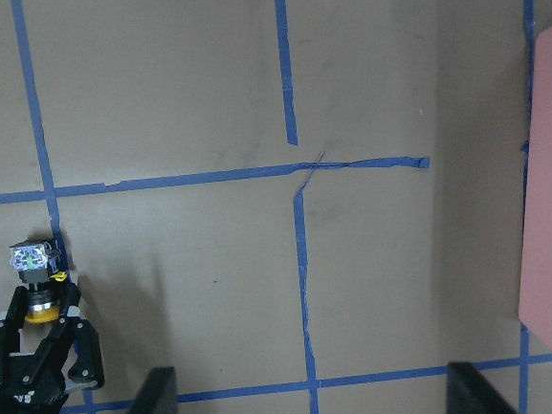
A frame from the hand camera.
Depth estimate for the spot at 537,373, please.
Its depth is about 48.7 cm.
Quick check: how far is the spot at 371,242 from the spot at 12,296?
About 35.1 cm apart.
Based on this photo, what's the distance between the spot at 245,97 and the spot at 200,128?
That's roughly 5.3 cm.
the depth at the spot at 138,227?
44.4 cm, roughly.
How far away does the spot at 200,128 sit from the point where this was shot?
Its depth is about 43.0 cm.
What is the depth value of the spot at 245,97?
It's about 42.7 cm away.
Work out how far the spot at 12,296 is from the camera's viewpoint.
41.5 cm or so.
